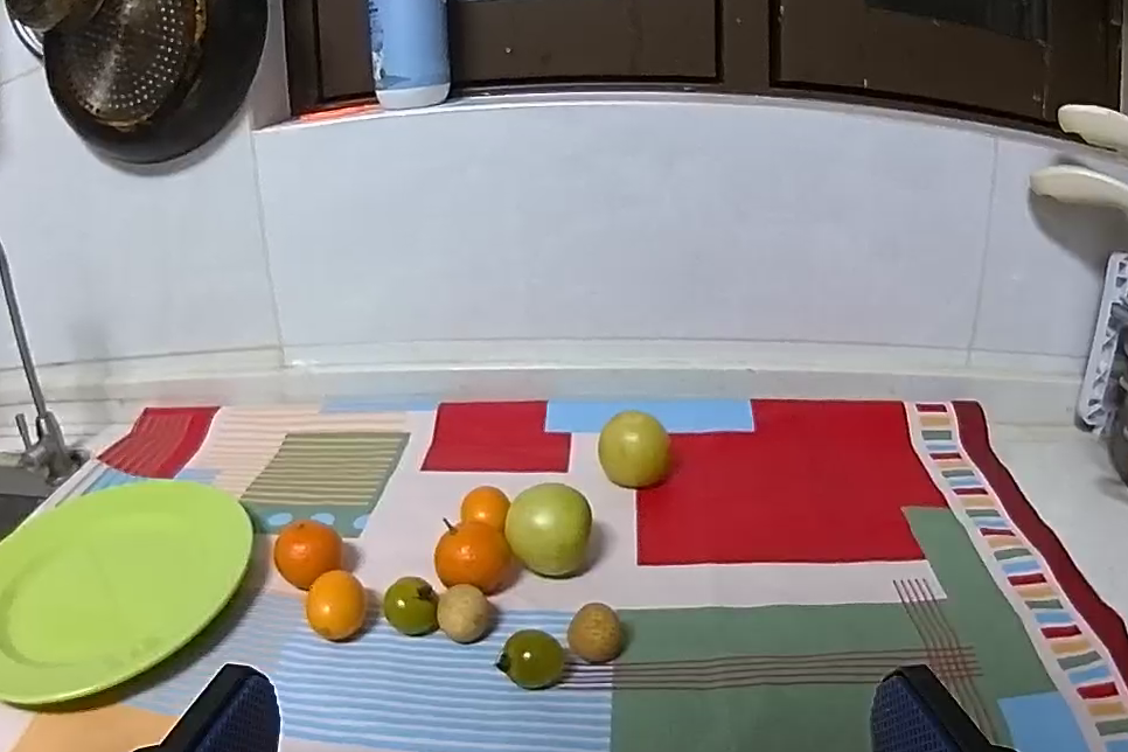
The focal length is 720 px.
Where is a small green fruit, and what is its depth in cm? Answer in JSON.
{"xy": [529, 660], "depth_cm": 31.4}
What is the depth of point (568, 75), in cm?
52.7
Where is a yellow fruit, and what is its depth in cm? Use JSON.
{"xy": [594, 633], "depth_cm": 32.8}
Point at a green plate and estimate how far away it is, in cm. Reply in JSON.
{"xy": [101, 586], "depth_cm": 37.6}
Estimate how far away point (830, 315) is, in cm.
54.4
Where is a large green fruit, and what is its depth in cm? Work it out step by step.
Location: (549, 517)
Edge pixels: (537, 572), (558, 484)
Size in the image = sqrt((558 - 537)**2 + (572 - 484)**2) = 90 px
True size ~ 4.9 cm
Distance = focal length * true size / size in the image = 720 * 4.9 / 90 = 39.2 cm
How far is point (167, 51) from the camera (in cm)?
41.6
